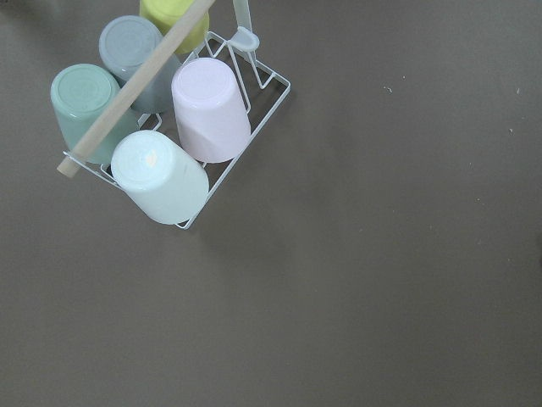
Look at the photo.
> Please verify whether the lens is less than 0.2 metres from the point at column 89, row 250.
no
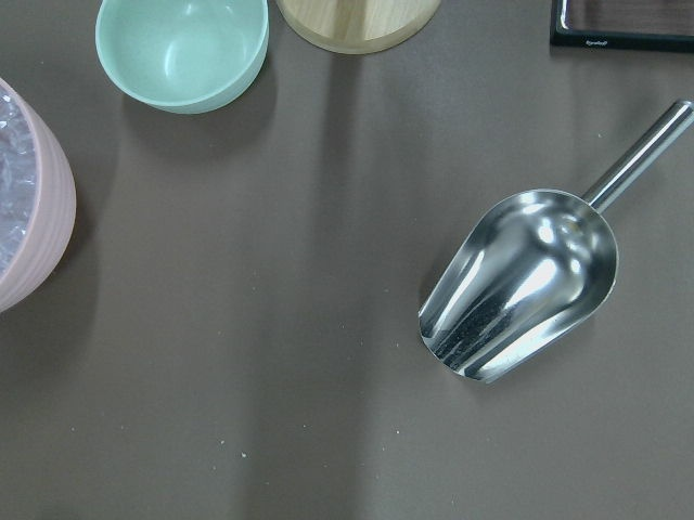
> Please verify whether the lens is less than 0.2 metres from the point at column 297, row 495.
no
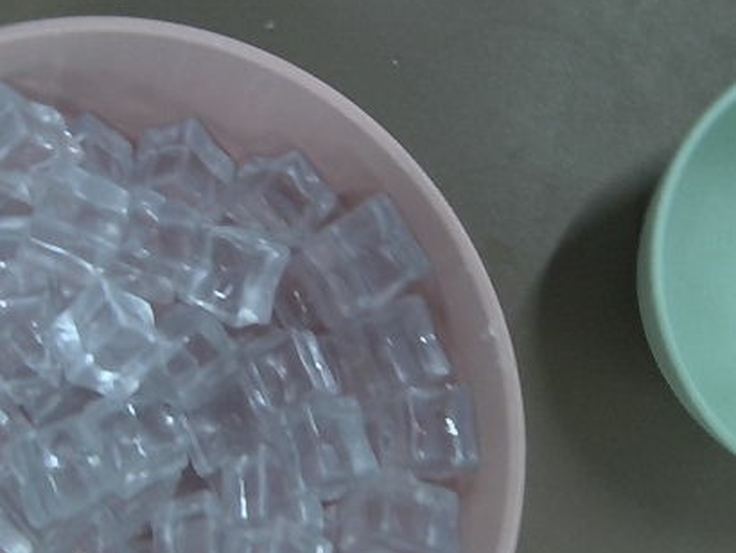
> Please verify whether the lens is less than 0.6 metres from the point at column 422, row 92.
yes
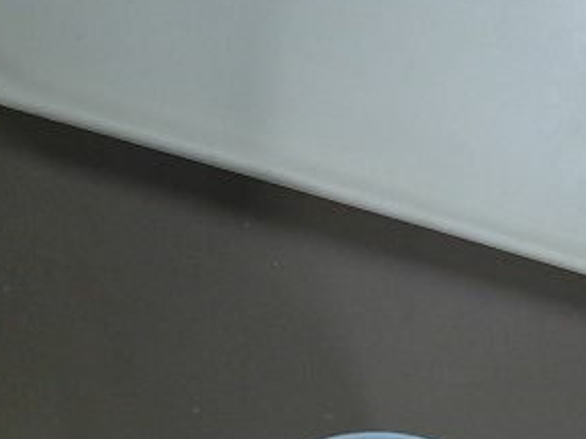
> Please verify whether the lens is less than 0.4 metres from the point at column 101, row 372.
yes
